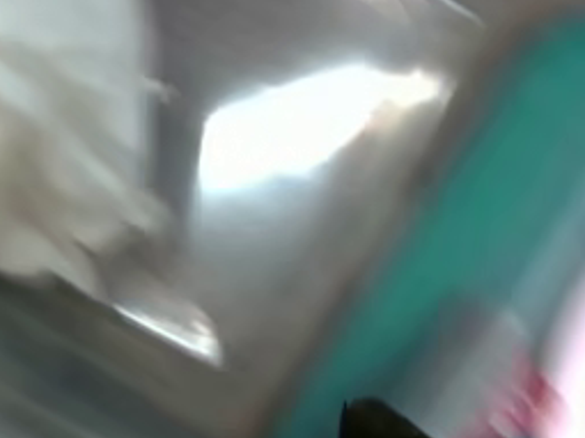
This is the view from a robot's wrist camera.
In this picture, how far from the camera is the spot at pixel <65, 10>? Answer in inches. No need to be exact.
Approx. 9 in.
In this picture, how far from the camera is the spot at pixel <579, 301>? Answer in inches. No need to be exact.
Approx. 11 in.
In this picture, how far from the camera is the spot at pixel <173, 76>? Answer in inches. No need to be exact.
Approx. 10 in.
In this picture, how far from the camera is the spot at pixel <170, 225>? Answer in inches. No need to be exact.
Approx. 11 in.
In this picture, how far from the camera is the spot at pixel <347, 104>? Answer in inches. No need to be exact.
Approx. 11 in.
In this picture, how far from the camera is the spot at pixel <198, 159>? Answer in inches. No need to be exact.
Approx. 11 in.
